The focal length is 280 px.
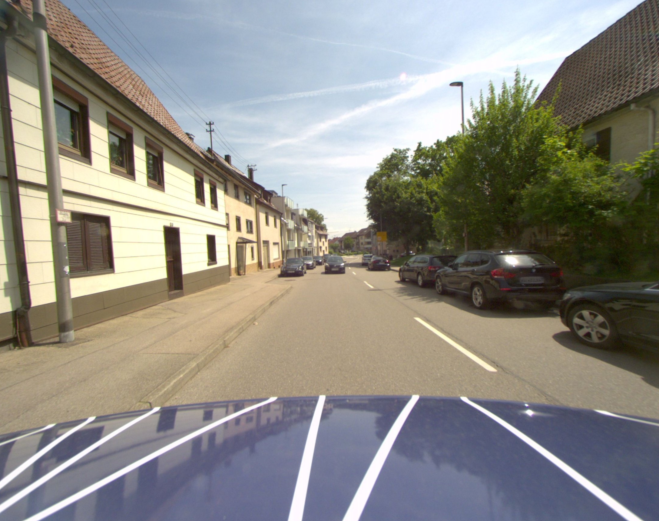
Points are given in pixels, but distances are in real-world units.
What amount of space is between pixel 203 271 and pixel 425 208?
26791 mm

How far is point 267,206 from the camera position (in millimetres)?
26817

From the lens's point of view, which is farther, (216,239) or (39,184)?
(216,239)

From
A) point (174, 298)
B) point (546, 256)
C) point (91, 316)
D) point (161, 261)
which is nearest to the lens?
point (91, 316)

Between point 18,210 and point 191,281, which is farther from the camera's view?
point 191,281

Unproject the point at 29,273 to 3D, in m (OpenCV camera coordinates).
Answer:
(-4.79, 0.21, 4.27)

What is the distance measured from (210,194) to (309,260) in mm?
17800

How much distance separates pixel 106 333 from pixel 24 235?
2.23m

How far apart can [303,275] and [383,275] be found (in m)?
6.23

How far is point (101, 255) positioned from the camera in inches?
227

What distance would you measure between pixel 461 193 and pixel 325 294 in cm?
817

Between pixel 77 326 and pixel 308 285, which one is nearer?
pixel 77 326

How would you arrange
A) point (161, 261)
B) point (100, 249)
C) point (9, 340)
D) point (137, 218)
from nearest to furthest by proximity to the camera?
point (9, 340) < point (100, 249) < point (137, 218) < point (161, 261)

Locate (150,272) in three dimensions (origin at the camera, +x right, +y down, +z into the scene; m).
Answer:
(-4.90, 0.31, 7.42)

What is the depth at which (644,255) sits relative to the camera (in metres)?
7.49

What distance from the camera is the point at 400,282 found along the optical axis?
1507 cm

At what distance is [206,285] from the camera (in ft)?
36.6

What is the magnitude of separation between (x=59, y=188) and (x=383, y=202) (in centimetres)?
3383

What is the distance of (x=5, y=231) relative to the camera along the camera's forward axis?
12.9ft

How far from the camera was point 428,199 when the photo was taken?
103 ft

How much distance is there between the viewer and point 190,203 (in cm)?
1011

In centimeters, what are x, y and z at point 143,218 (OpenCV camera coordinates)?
(-495, -111, 719)

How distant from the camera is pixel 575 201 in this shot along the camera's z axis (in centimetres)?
781
